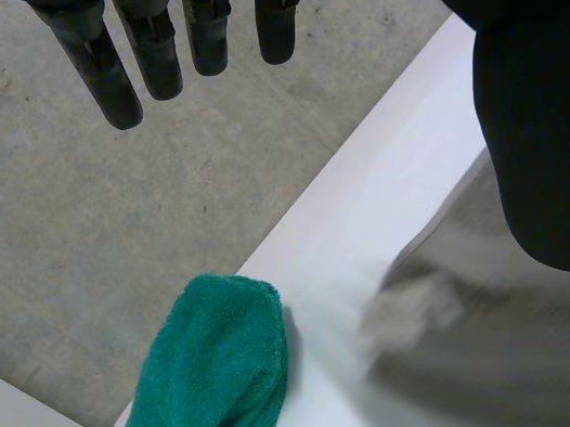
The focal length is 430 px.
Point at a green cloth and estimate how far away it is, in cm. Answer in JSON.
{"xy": [211, 382], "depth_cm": 27.8}
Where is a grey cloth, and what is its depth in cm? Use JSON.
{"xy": [514, 359], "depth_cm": 19.6}
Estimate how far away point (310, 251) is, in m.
0.470
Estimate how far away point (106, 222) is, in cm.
60.6
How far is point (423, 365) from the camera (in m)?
0.234
